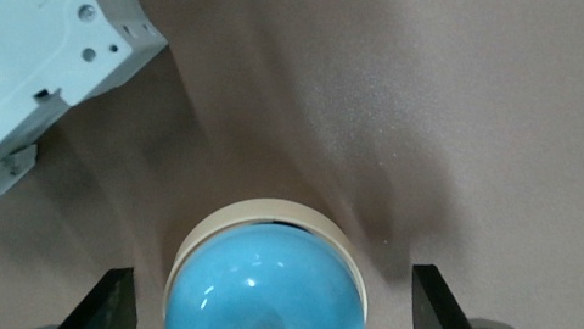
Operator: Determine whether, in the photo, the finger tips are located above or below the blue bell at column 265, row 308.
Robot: above
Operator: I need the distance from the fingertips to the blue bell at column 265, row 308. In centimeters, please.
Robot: 4.2 cm
